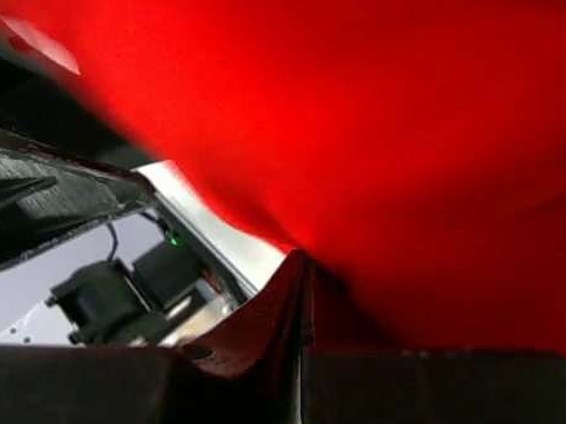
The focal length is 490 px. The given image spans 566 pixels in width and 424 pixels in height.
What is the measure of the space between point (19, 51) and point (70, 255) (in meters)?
0.646

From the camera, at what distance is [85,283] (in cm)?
51.8

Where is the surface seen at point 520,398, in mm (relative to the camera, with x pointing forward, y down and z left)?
(31, 12, -15)

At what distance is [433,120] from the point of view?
9.7 cm

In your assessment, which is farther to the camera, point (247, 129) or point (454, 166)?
point (247, 129)

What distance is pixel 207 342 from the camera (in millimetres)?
81

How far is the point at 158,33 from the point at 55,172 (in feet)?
0.259

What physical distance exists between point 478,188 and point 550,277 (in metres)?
0.024

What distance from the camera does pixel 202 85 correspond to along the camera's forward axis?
0.132 meters

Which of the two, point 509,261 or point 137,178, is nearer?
point 509,261

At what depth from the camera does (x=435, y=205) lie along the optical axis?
104mm

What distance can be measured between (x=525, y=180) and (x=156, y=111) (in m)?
0.104

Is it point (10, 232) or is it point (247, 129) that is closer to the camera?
point (247, 129)

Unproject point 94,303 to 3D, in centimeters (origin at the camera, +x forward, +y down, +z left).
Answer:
(50.8, 9.1, 18.7)

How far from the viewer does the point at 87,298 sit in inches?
20.04

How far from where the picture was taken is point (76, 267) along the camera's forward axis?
0.806 meters

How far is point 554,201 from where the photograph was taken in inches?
3.66

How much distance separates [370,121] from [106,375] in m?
0.084

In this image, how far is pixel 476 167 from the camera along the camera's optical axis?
0.094 meters

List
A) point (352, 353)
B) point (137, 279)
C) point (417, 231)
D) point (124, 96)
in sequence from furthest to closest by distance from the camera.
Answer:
point (137, 279) > point (124, 96) > point (417, 231) > point (352, 353)

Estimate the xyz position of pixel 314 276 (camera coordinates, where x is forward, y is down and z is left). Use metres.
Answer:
(0.116, 0.015, -0.008)

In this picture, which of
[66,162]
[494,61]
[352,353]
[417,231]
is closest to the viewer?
[352,353]
